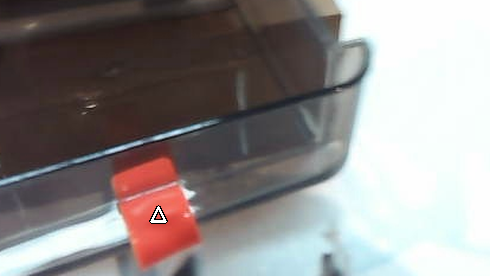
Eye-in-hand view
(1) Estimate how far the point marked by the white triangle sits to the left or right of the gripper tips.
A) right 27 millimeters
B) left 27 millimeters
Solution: B
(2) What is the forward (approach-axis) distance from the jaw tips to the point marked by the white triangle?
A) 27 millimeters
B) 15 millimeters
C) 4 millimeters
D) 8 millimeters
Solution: A
